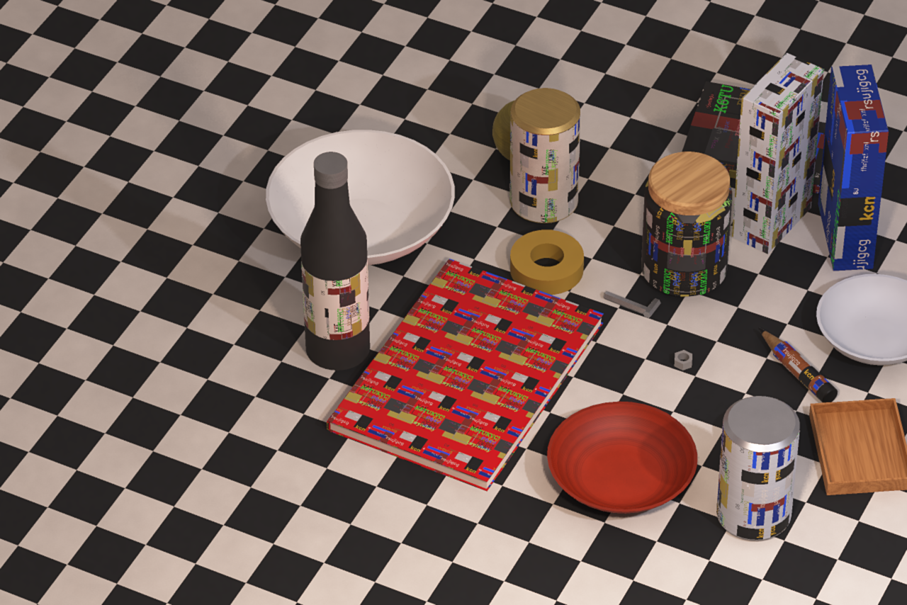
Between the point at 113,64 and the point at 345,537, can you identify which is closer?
the point at 345,537

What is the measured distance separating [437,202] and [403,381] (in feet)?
0.751

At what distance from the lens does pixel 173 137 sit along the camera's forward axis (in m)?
3.398

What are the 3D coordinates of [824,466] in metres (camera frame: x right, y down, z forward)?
(0.330, 0.146, 3.060)

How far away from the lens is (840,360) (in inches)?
124.99

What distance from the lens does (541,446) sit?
3099 millimetres

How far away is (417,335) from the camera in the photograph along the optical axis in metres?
3.181

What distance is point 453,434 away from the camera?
10.143 feet

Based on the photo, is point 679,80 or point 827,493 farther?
point 679,80

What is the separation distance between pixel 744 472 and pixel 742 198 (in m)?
0.383

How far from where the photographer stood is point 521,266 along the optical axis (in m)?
3.238

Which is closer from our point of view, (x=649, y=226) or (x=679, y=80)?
(x=649, y=226)

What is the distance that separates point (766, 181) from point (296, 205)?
0.453 metres

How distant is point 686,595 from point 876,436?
0.846 ft

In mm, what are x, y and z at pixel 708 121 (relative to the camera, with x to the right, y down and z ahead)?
(253, -179, 3397)

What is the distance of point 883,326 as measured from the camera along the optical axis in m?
3.200

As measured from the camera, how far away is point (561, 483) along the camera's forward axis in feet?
9.937
